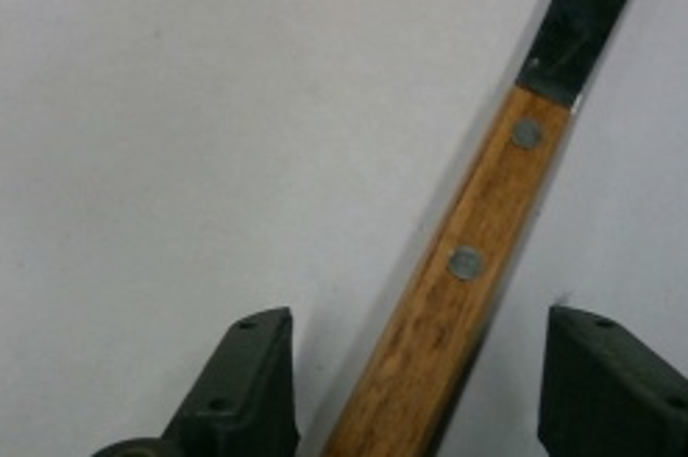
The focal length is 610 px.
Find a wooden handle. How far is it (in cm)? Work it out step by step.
Location: (377, 447)
Edge pixels: (389, 327), (463, 365)
Apparent size = √((463 - 389)² + (365 - 327)²) = 83 px
True size ≈ 1.5 cm
Distance = focal length · true size / apparent size = 610 · 1.5 / 83 = 11.0 cm
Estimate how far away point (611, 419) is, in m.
0.076
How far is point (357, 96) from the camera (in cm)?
12.3
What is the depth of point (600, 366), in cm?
7.9
